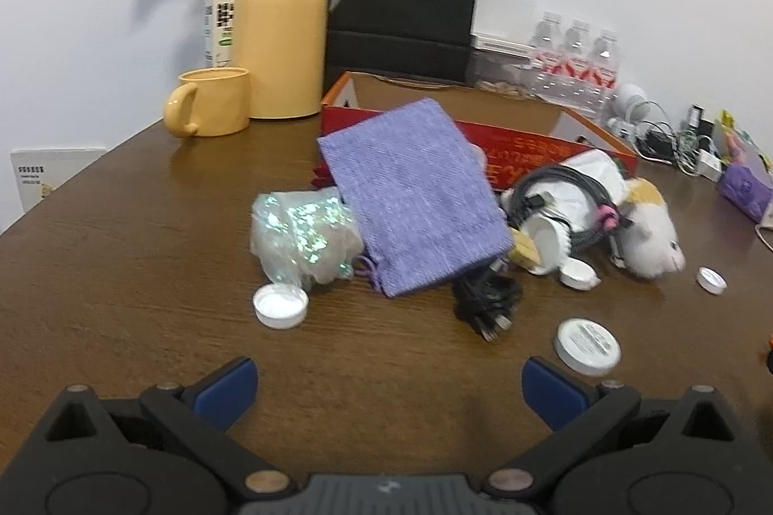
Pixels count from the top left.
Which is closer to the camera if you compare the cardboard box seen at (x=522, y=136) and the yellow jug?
cardboard box
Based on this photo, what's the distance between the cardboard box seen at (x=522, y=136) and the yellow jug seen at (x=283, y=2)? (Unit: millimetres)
360
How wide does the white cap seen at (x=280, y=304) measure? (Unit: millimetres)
30
